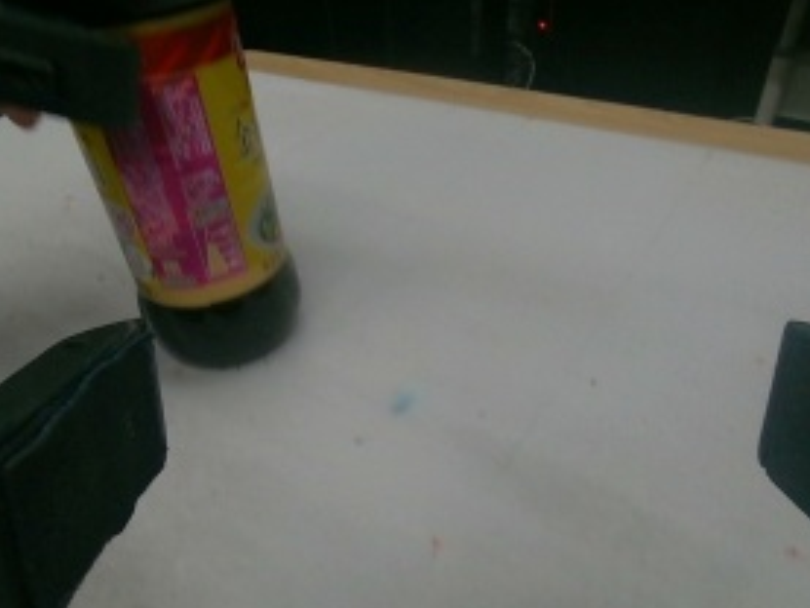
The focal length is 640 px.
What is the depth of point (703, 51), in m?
1.570
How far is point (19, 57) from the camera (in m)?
0.162
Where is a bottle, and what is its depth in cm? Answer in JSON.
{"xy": [206, 179], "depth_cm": 21.0}
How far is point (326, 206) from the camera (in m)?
0.360
